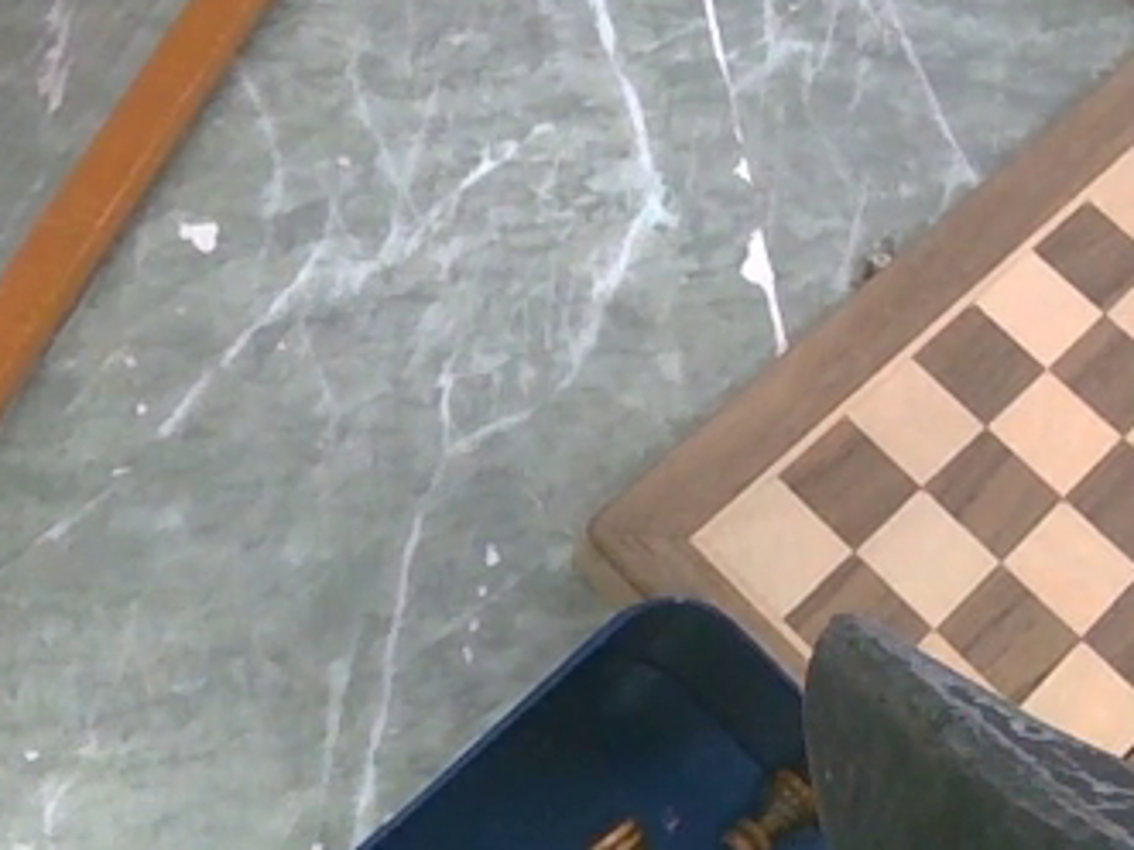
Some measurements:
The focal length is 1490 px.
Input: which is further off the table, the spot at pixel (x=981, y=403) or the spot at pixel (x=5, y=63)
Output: the spot at pixel (x=981, y=403)
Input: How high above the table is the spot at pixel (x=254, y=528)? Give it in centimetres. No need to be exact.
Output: around 0cm
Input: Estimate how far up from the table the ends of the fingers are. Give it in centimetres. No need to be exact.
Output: around 25cm
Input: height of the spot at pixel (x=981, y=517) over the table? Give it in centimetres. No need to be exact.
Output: around 3cm
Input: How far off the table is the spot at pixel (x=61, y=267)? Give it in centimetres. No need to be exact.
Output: around 2cm
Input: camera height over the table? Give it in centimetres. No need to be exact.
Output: around 40cm
